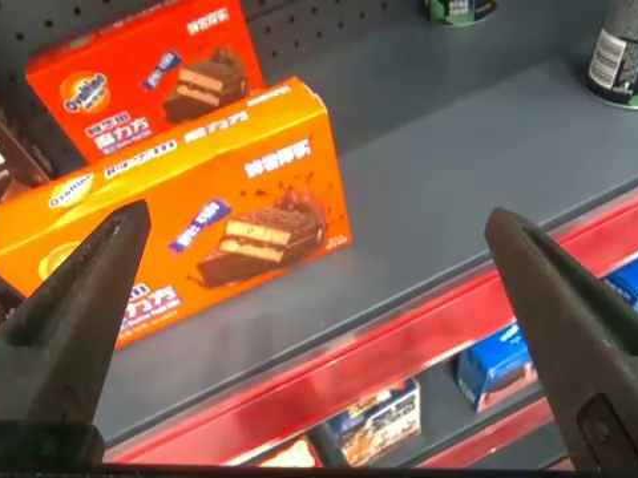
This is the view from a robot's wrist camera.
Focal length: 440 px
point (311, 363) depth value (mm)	243
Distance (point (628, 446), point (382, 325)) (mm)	177
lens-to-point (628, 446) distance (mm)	75
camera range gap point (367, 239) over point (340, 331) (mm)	38
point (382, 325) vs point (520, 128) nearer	point (382, 325)
